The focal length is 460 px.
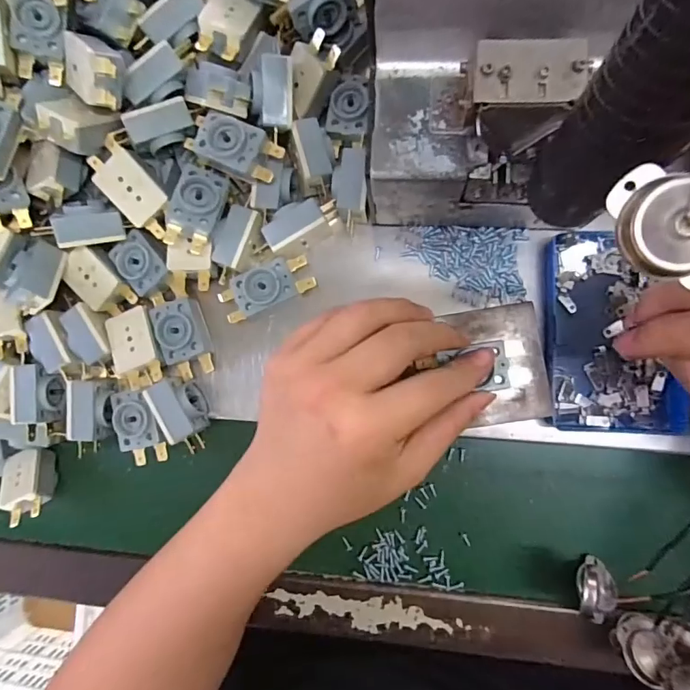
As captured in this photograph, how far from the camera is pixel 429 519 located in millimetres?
300

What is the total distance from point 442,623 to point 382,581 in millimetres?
46

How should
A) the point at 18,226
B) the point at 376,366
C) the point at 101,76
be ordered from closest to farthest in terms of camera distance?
1. the point at 376,366
2. the point at 101,76
3. the point at 18,226

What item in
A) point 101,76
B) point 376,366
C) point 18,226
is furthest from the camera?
point 18,226

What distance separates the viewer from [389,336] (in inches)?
8.54

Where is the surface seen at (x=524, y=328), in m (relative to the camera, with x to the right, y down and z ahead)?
(0.098, -0.009, 0.252)

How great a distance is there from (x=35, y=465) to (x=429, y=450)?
0.27 m

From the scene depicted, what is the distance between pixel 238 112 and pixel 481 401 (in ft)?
0.69

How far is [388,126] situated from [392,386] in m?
0.12

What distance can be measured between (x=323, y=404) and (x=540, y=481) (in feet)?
0.59

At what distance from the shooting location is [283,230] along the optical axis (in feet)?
0.89

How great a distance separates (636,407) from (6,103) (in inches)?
15.21

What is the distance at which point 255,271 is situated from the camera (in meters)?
0.28

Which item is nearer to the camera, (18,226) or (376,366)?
(376,366)

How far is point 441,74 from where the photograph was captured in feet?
0.69

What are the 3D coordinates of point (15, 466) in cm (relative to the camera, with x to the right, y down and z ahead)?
(-22.5, 8.3, 31.5)

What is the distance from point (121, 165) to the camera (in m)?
0.27

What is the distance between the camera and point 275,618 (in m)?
0.30

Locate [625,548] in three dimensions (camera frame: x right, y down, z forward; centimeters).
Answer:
(17.9, 13.0, 29.4)

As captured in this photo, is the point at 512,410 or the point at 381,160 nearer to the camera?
the point at 381,160

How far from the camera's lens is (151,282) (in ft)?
0.94

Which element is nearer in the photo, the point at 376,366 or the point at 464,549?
the point at 376,366

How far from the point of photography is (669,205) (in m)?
0.12
